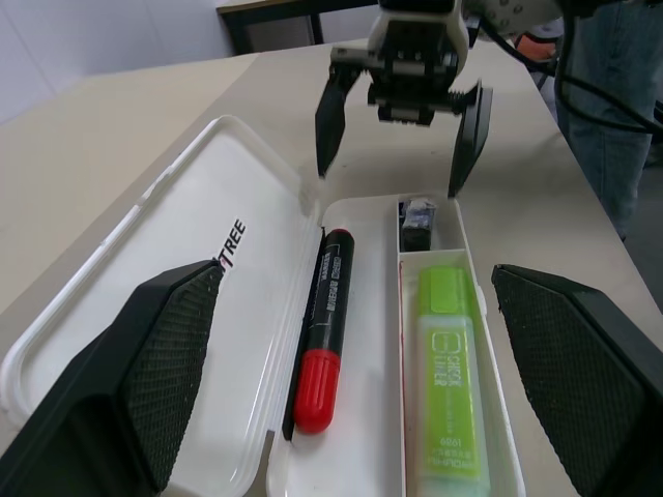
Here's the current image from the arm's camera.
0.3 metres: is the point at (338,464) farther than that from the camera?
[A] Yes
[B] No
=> [B] No
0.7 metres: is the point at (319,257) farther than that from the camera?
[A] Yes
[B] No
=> [B] No
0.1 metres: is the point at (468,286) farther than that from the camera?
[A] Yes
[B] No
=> [A] Yes
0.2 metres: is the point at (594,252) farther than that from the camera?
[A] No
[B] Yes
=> [B] Yes
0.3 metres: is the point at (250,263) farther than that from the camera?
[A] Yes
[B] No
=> [B] No
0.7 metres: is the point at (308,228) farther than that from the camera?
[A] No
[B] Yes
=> [A] No
